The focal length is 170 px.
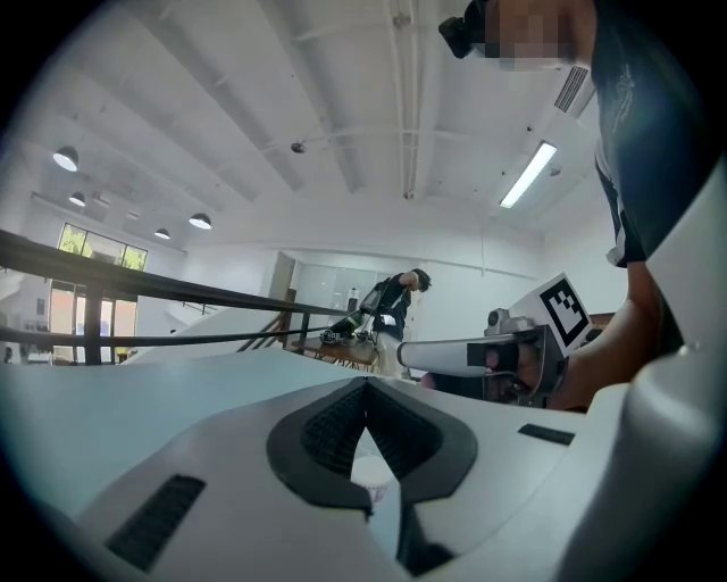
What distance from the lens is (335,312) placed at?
7.555ft

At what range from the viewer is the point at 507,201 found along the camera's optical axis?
190.8 cm

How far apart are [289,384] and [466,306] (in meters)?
3.205

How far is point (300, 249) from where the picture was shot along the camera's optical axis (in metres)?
3.536

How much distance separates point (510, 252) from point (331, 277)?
15.181ft

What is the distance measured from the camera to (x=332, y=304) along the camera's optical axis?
5.099 meters

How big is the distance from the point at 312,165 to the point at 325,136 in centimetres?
121.2

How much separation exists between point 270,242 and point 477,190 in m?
4.464

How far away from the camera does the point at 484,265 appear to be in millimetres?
2792

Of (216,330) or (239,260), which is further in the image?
(239,260)

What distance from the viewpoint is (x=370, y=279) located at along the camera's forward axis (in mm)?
4972

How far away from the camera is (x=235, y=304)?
2.472 ft

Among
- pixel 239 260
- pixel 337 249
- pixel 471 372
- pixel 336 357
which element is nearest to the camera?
pixel 471 372

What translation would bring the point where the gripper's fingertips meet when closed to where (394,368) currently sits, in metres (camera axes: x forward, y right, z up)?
(1.342, 0.276, -0.637)

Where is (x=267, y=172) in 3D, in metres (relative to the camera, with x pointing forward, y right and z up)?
(3.024, -2.088, 2.626)

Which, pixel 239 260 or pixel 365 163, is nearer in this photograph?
pixel 365 163

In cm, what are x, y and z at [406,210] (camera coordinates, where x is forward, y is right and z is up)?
(316.4, 85.2, 161.1)

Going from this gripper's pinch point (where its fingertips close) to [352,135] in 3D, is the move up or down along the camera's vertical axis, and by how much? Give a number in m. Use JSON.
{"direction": "up", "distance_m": 2.481}

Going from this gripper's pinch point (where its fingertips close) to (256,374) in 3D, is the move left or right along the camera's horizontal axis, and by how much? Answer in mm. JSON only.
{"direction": "left", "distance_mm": 405}

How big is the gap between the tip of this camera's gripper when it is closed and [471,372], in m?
0.085

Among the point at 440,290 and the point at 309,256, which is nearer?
the point at 440,290

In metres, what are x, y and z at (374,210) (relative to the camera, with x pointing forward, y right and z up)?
(3.275, 0.226, 1.643)

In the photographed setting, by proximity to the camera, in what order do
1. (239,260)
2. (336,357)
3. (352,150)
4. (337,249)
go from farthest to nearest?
(239,260) > (337,249) > (352,150) > (336,357)

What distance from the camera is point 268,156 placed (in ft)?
8.357

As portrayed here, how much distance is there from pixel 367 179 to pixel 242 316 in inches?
133.80

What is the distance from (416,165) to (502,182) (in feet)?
5.034

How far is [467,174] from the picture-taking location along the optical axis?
91.72 inches
